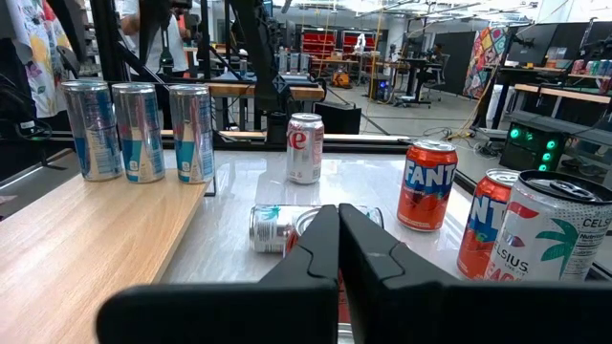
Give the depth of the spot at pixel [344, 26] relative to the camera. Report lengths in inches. 170.1 in
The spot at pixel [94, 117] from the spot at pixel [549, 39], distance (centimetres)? 385.5 cm
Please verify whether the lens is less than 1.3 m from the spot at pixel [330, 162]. Yes
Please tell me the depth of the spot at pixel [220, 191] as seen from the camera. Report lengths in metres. 0.545 m
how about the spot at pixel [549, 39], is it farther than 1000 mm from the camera Yes
